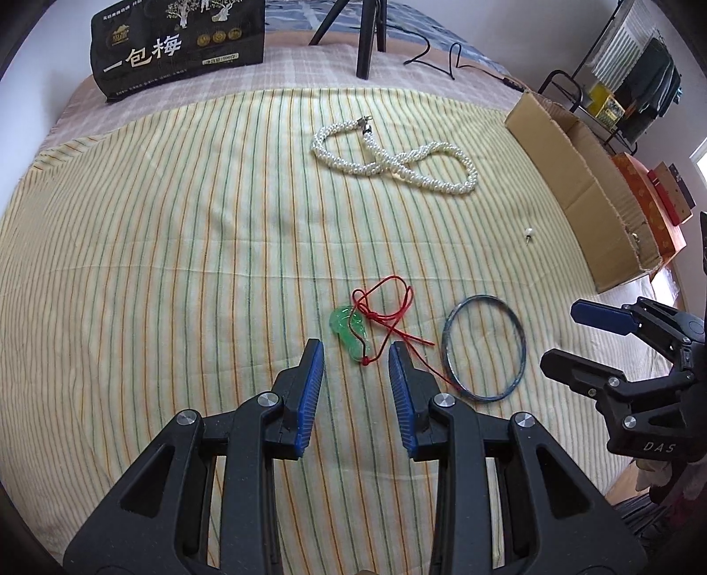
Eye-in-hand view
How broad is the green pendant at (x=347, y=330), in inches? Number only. 0.6
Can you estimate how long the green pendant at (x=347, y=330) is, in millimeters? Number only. 28
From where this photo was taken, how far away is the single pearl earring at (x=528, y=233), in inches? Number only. 7.8
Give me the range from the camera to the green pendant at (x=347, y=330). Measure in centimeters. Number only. 14.2
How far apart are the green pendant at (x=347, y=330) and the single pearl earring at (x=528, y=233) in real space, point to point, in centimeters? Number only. 17.6
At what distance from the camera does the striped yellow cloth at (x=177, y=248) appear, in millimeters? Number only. 138
